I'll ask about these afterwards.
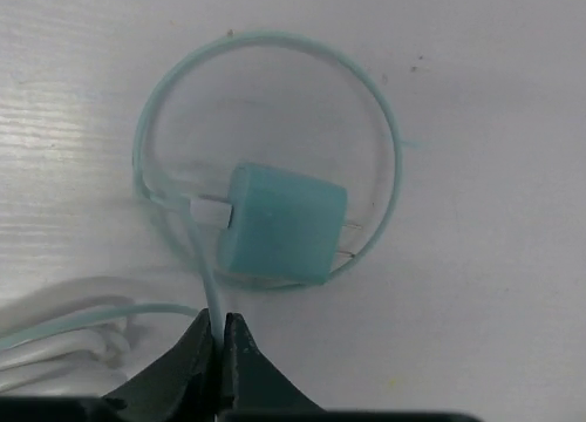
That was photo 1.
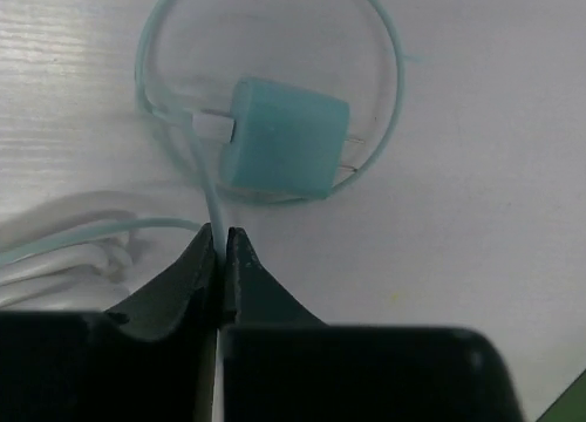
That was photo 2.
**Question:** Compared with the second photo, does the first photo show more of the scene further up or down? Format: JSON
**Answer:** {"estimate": "up"}

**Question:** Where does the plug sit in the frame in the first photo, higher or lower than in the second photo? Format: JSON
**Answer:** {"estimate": "lower"}

